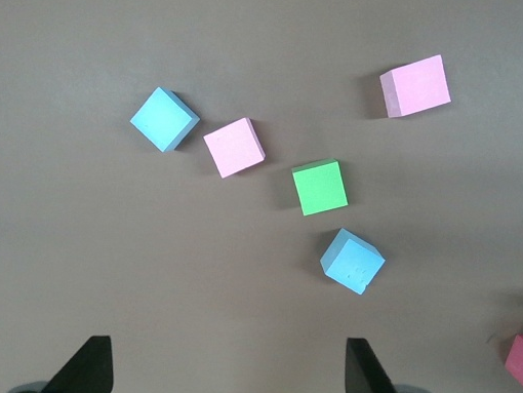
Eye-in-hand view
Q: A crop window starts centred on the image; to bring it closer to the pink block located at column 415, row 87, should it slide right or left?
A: right
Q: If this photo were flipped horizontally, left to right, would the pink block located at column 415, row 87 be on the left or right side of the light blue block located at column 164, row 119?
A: left
